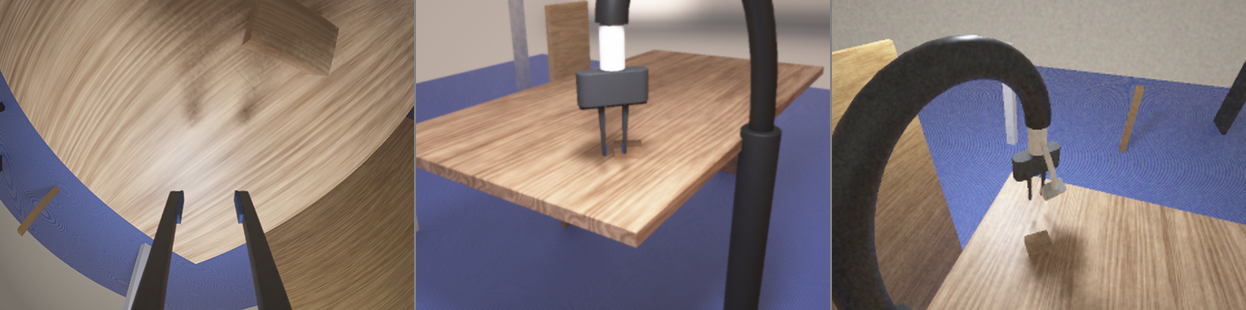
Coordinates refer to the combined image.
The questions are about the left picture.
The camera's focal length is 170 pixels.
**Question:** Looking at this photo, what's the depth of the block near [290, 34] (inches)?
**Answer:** 3.0 in.

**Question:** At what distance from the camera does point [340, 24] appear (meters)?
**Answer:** 0.085 m.

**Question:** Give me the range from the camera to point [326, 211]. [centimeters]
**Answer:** 43.7 cm.

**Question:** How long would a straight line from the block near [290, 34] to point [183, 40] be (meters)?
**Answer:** 0.071 m.

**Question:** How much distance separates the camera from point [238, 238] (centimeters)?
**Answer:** 18.8 cm.

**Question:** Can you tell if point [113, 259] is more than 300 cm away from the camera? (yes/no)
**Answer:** No.

